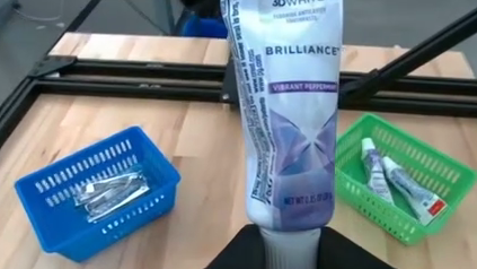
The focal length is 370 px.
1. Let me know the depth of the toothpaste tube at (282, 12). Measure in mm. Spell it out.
Eighty-four millimetres
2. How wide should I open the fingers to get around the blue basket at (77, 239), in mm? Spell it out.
One hundred fifty-three millimetres
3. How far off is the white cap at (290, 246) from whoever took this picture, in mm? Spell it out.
Ninety-five millimetres
